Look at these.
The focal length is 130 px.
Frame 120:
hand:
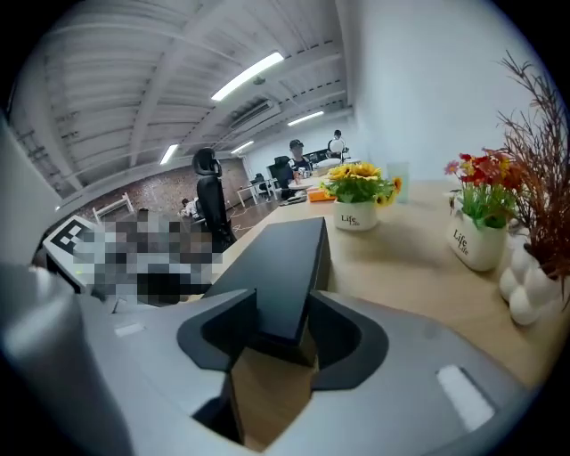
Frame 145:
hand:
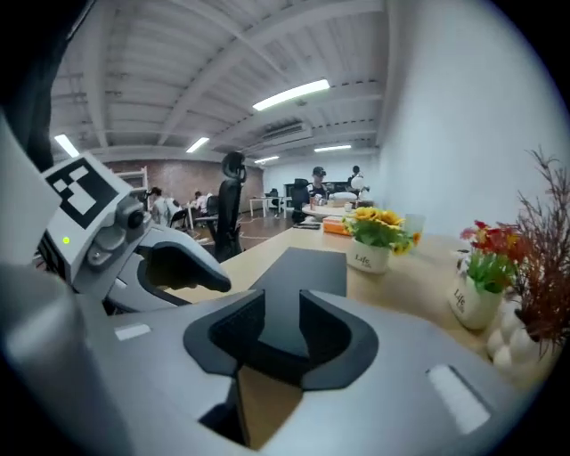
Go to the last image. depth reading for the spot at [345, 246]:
0.501 metres
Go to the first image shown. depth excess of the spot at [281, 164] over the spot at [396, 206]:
1.978 metres
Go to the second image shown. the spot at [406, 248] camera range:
0.244 metres
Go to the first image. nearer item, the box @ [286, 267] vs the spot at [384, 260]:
The box @ [286, 267]
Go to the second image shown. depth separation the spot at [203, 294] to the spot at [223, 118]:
2.433 metres
